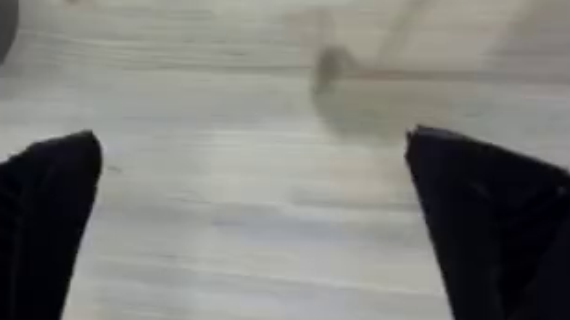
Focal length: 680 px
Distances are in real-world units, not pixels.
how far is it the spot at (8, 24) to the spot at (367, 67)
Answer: Close to 26.9 centimeters.
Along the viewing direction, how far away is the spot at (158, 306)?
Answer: Its depth is about 51.6 centimeters.
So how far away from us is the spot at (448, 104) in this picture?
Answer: Approximately 44.3 centimeters.
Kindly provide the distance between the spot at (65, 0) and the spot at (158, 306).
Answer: 23.8 centimeters
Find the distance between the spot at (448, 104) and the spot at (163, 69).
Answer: That's roughly 19.7 centimeters.
